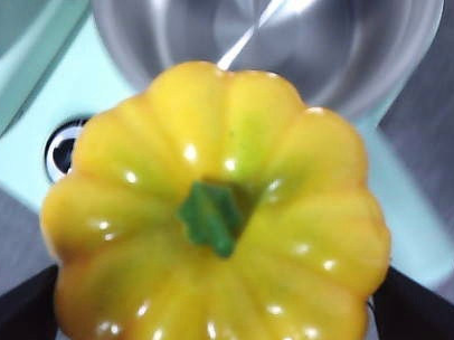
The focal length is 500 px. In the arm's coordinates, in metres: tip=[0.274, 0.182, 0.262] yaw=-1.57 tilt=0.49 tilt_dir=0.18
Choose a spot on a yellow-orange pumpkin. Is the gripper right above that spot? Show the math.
Yellow-orange pumpkin: pixel (218, 239)
Spot straight below the gripper: (219, 280)
Error right in the picture ≈ 0.003 m
Error up in the picture ≈ 0.012 m
Picture right, in the arm's axes = (cos(yaw), sin(yaw)) = (cos(-1.57), sin(-1.57)) = (0.001, -1.000)
Picture up, in the arm's axes = (-sin(yaw), cos(yaw)) = (1.000, 0.001)
Move = error right * picture right + error up * picture up = 0.003 * (0.001, -1.000) + 0.012 * (1.000, 0.001) = (0.012, -0.003) m
Target = tip + move = (0.274, 0.182) + (0.012, -0.003) = (0.286, 0.179) m
Length of the move = sqrt(0.012^2 + (-0.003)^2) = 0.012 m
Lined up (within 0.02 m)? 0.012 < 0.02, so yes
